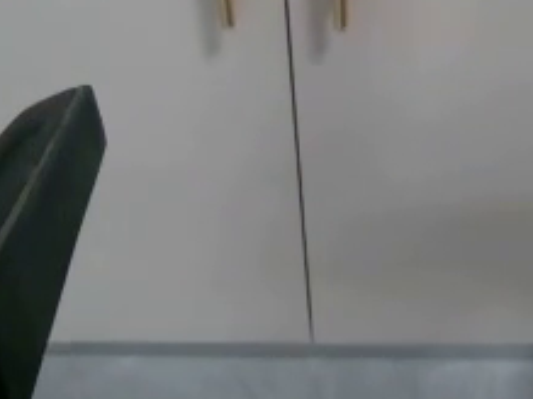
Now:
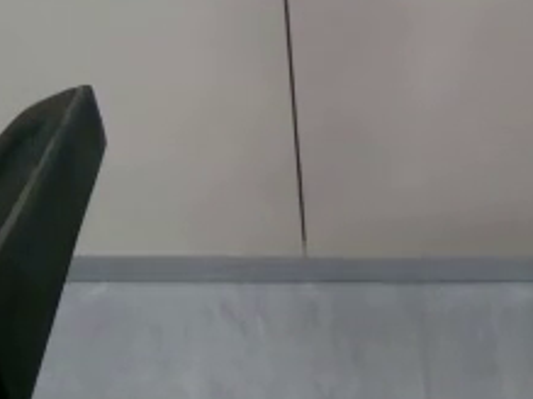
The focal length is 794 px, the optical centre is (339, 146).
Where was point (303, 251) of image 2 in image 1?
[310, 336]
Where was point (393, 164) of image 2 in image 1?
[389, 273]
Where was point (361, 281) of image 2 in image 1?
[361, 356]
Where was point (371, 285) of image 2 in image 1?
[370, 361]
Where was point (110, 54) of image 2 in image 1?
[145, 189]
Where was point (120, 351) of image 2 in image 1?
out of view
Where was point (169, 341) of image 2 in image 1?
out of view
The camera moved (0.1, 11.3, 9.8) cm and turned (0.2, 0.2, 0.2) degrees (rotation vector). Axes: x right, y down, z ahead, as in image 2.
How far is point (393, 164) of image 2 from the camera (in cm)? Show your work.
Match in image 1: (389, 273)
Lens distortion: small
Without the rotation = (389, 273) rotated by (-0.2, -0.2, -0.2) degrees = (387, 276)
Parallax in y = 276 - 164 = 112 px
Pixels from centre = 276 - 146 = 130 px
Depth = (focal length * move down - pixels from centre * move ahead) / parallax = (794 * 11.3 - 130 * 9.8) / 112 = (8972.2 - 1274) / 112 = 7698.2 / 112 = 68.7 cm
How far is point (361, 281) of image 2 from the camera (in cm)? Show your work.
Match in image 1: (361, 356)
Lens distortion: small
Without the rotation = (361, 356) rotated by (-0.2, -0.2, -0.2) degrees = (359, 359)
Parallax in y = 359 - 281 = 78 px
Pixels from centre = 359 - 146 = 213 px
Depth = (focal length * move down - pixels from centre * move ahead) / parallax = (794 * 11.3 - 213 * 9.8) / 78 = (8972.2 - 2087.4) / 78 = 6884.8 / 78 = 88.3 cm
